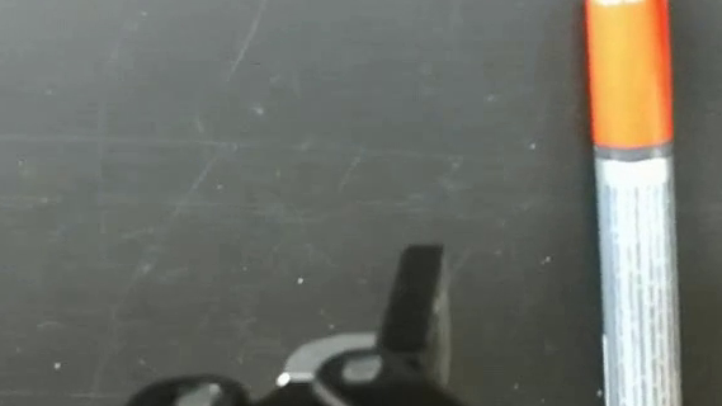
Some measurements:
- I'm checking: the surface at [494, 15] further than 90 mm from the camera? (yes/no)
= yes
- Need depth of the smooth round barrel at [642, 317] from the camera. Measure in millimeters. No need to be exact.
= 213
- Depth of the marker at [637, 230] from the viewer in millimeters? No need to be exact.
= 206
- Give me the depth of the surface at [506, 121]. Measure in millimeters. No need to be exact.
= 219
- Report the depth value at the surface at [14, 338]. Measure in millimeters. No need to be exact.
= 251
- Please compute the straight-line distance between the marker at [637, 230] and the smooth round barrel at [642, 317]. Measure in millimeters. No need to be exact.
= 22
